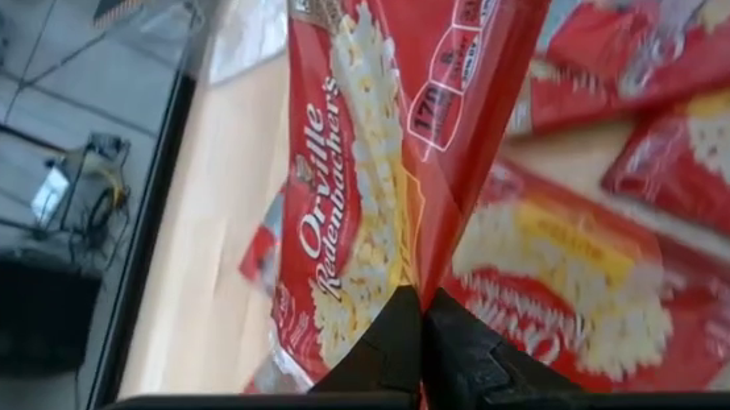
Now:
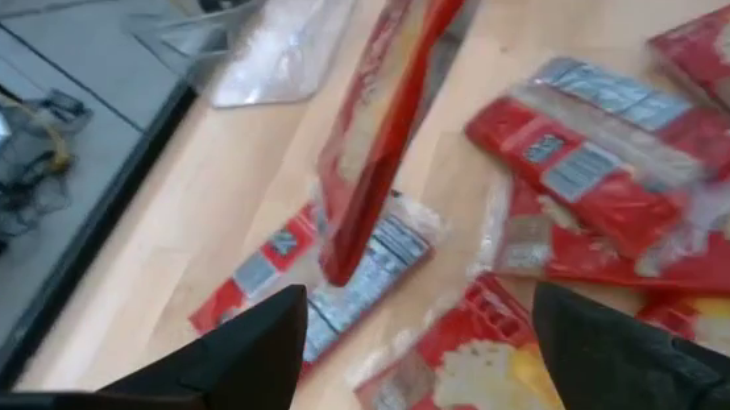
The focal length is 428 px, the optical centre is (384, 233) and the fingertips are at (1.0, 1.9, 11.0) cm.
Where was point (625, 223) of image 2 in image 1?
[598, 50]
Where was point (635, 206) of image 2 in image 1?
[605, 30]
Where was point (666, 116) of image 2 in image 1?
out of view
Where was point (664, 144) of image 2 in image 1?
out of view
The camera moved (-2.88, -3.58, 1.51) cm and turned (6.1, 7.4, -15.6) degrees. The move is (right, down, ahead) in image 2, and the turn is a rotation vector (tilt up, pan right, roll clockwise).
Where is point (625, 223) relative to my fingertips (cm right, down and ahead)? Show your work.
In image 1: (598, 50)
Lens distortion: small
With the camera's turn undone = (598, 50) rotated by (-6.1, -7.4, 15.6) degrees = (559, 161)
Shift in x = 559 - 625 = -66 px
Pixels from centre = 559 - 384 = 175 px
Depth = (focal length * move right - pixels from centre * move ahead) / shift = (428 * (-2.88) - 175 * 1.51) / (-66) = (-1232.64 - 264.25) / (-66) = -1496.89 / (-66) = 22.7 cm
Right of the camera = (x - centre x) * depth / focal length = (625 - 384) * 22.7 / 428 = 12.8 cm
Down from the camera = (y - centre y) * depth / focal length = (223 - 233) * 22.7 / 428 = -0.5 cm
From the fingertips = (right, down, depth) - fingertips = (12.8, -0.5, 22.7) - (1.0, 1.9, 11.0) = (11.8, -2.4, 11.7) cm
Between the fingers? no
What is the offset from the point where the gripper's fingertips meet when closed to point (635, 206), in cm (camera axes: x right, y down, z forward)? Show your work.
In image 1: (605, 30)
Lens distortion: small
With the camera's turn undone = (605, 30) rotated by (-6.1, -7.4, 15.6) degrees = (569, 146)
Shift in x = 569 - 635 = -66 px
Pixels from centre = 569 - 384 = 185 px
Depth = (focal length * move right - pixels from centre * move ahead) / shift = (428 * (-2.88) - 185 * 1.51) / (-66) = (-1232.64 - 279.35) / (-66) = -1511.99 / (-66) = 22.9 cm
Right of the camera ~ 13.6 cm
Down from the camera ~ -1.5 cm
From the fingertips = (right, down, depth) - fingertips = (13.6, -1.5, 22.9) - (1.0, 1.9, 11.0) = (12.6, -3.4, 11.9) cm
Between the fingers? no
